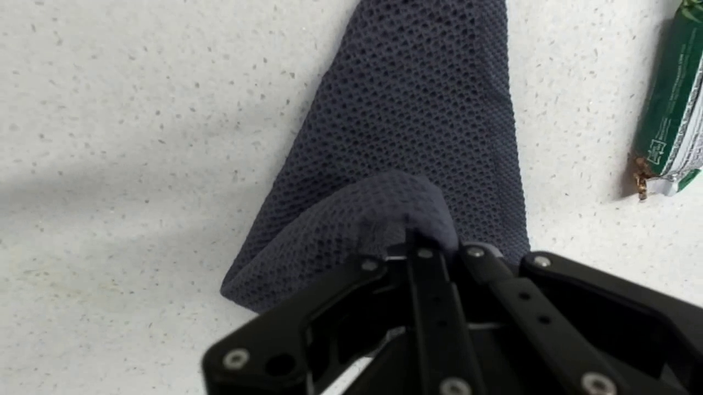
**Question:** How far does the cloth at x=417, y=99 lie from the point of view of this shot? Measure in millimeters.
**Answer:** roughly 224 millimeters

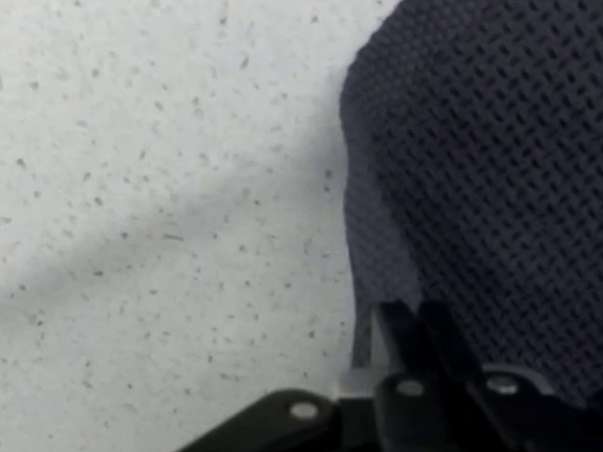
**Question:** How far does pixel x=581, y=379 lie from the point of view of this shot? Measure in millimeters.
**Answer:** roughly 217 millimeters

